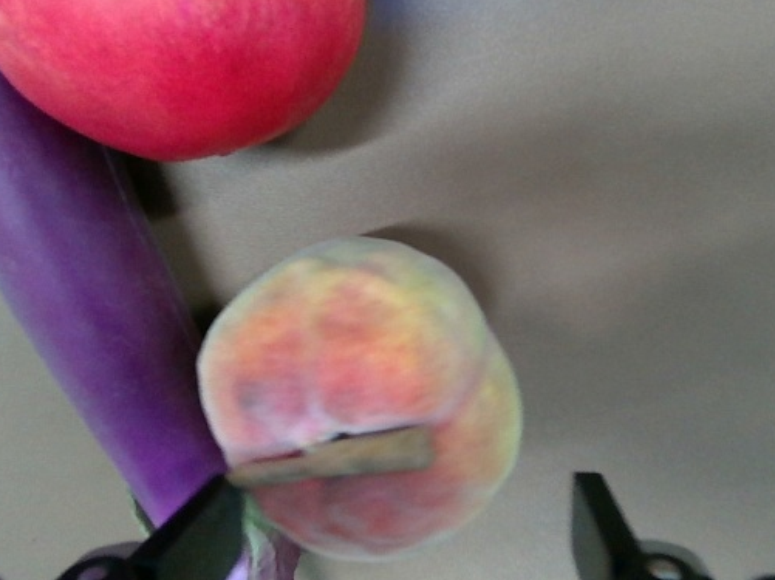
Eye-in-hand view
Operator: What is the current distance between the fingertips and the peach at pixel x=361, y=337?
Robot: About 6.2 cm.
